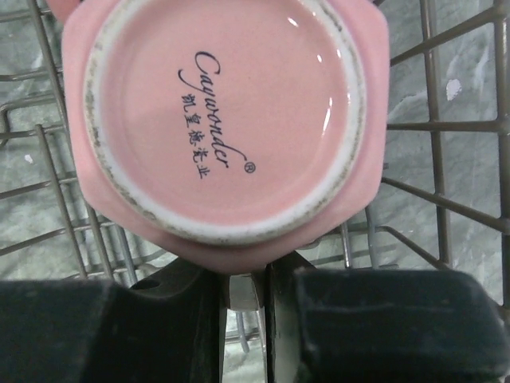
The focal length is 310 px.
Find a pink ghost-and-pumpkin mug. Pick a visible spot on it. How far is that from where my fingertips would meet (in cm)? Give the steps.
Where the fingertips would meet: pixel (254, 224), depth ~ 14.9 cm
Pink ghost-and-pumpkin mug: pixel (227, 119), depth ~ 7.2 cm
Forward = object depth - fingertip depth = 7.2 - 14.9 = -7.7 cm
Right of the fingertips ~ -0.5 cm
Down from the fingertips ~ -3.3 cm
Distance = sqrt(forward**2 + right**2 + down**2) = sqrt((-7.7)**2 + (-0.5)**2 + (-3.3)**2) = 8.4 cm
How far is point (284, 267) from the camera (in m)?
0.087
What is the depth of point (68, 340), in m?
0.030
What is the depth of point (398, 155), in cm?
17.8
